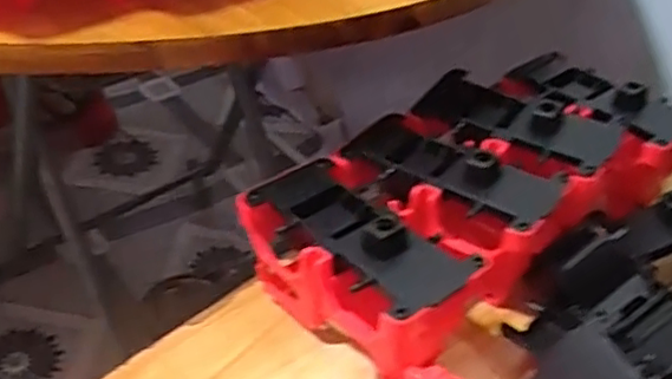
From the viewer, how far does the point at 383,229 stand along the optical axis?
42.7 cm

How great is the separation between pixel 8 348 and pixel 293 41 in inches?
34.34

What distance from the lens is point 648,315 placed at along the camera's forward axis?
0.43 metres

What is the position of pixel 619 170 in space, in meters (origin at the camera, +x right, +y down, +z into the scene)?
(0.217, -0.014, 0.553)

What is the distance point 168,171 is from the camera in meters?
1.54

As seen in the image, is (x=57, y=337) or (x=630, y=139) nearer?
(x=630, y=139)

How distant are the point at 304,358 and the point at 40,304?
0.84 metres

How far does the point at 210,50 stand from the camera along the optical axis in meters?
0.46

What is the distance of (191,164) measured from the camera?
1561 mm

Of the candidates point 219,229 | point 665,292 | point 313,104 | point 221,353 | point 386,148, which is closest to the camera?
point 665,292

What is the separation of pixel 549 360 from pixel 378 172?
16.9cm

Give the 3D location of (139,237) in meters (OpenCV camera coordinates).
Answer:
(-0.375, 0.093, 1.399)

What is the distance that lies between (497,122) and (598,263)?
0.464ft

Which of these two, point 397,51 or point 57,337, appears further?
point 397,51

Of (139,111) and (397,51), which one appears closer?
(397,51)

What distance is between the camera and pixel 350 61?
1.44m

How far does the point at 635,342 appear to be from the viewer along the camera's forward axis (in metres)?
0.43

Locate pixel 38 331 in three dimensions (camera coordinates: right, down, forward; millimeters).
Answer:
(-468, 223, 1151)

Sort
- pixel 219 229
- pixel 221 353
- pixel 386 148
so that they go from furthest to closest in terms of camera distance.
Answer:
pixel 219 229, pixel 386 148, pixel 221 353

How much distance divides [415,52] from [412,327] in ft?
3.64

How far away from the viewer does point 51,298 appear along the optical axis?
119.2 centimetres

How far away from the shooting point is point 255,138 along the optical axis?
1.49m

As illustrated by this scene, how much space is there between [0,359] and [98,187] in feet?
1.54
